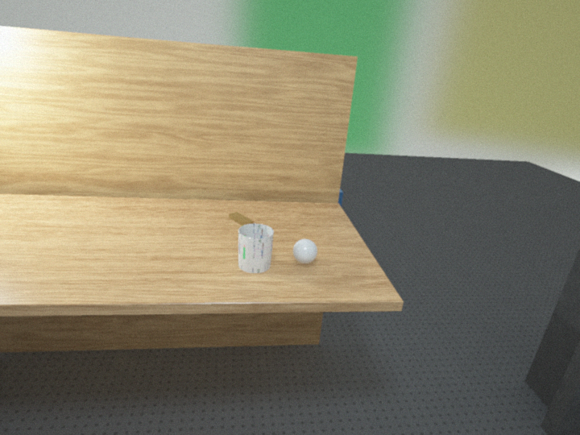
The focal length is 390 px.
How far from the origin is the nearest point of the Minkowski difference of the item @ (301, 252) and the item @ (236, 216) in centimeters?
23.6
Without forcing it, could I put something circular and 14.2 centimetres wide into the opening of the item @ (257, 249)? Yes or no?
no
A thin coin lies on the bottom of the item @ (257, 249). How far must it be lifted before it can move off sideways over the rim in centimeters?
9.8
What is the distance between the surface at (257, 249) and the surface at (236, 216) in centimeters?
34.5
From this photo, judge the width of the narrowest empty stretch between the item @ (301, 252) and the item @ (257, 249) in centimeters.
6.1
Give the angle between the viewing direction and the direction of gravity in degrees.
67
